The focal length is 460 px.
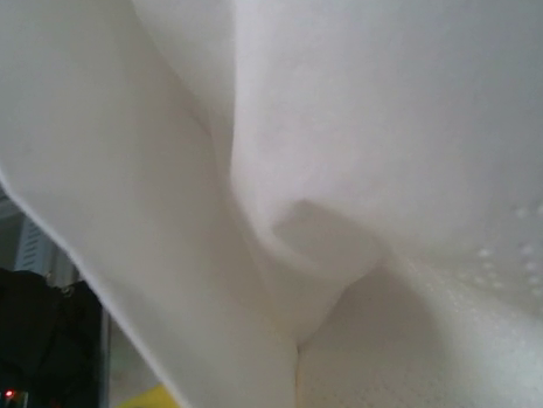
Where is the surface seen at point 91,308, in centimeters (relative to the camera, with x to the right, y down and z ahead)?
(-19.5, 11.3, 51.3)

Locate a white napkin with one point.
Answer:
(411,135)

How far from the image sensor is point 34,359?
1.296 feet

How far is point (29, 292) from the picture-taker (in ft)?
1.336

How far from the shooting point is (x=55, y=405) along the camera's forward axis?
0.463 meters

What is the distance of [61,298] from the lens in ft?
1.424

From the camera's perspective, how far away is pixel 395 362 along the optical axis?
7.0 centimetres

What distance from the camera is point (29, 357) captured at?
0.391 m

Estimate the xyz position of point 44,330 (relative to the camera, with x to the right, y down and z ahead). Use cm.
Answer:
(-19.5, 10.8, 40.8)

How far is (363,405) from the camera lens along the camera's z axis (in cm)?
7.1

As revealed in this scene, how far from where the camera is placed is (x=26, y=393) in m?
0.480

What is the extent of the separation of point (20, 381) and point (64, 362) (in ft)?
0.135
